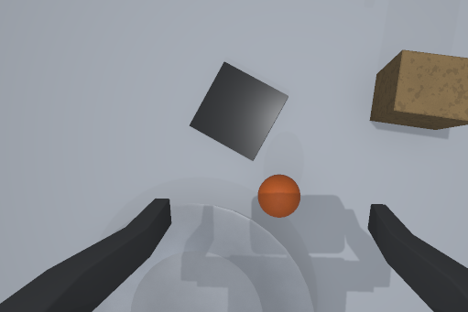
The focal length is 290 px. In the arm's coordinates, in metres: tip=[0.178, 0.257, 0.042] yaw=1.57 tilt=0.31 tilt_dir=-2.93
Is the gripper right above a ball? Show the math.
Ball: at (278, 196)
Where the gripper would land: (278, 191)
Offset right in the picture ~ 0.001 m
Offset up in the picture ~ -0.004 m
Picture right, in the arm's axes = (cos(yaw), sin(yaw)) = (cos(1.57), sin(1.57)) = (0.001, 1.000)
Picture up, in the arm's axes = (-sin(yaw), cos(yaw)) = (-1.000, 0.001)
Move = offset right * picture right + offset up * picture up = 0.001 * (0.001, 1.000) + (-0.004) * (-1.000, 0.001) = (0.004, 0.001) m
Goal = tip + move = (0.178, 0.257) + (0.004, 0.001) = (0.182, 0.258) m
Distance to move = sqrt(0.004**2 + 0.001**2) = 0.004 m
Lined up (within 0.02 m)? 0.004 < 0.02, so yes
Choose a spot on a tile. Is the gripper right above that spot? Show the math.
Tile: at (238, 111)
Where the gripper would land: (278, 191)
Offset right in the picture ~ -0.044 m
Offset up in the picture ~ 0.074 m
Picture right, in the arm's axes = (cos(yaw), sin(yaw)) = (cos(1.57), sin(1.57)) = (0.001, 1.000)
Picture up, in the arm's axes = (-sin(yaw), cos(yaw)) = (-1.000, 0.001)
Move = offset right * picture right + offset up * picture up = -0.044 * (0.001, 1.000) + 0.074 * (-1.000, 0.001) = (-0.074, -0.044) m
Goal = tip + move = (0.178, 0.257) + (-0.074, -0.044) = (0.104, 0.213) m
Distance to move = sqrt((-0.074)**2 + (-0.044)**2) = 0.086 m
Lined up (within 0.02 m)? 0.086 >= 0.02, so no
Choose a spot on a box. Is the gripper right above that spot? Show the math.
Box: at (429, 91)
Where the gripper would land: (278, 191)
Offset right in the picture ~ 0.112 m
Offset up in the picture ~ 0.083 m
Picture right, in the arm's axes = (cos(yaw), sin(yaw)) = (cos(1.57), sin(1.57)) = (0.001, 1.000)
Picture up, in the arm's axes = (-sin(yaw), cos(yaw)) = (-1.000, 0.001)
Move = offset right * picture right + offset up * picture up = 0.112 * (0.001, 1.000) + 0.083 * (-1.000, 0.001) = (-0.083, 0.112) m
Goal = tip + move = (0.178, 0.257) + (-0.083, 0.112) = (0.095, 0.369) m
Distance to move = sqrt((-0.083)**2 + 0.112**2) = 0.139 m
Lined up (within 0.02 m)? 0.139 >= 0.02, so no
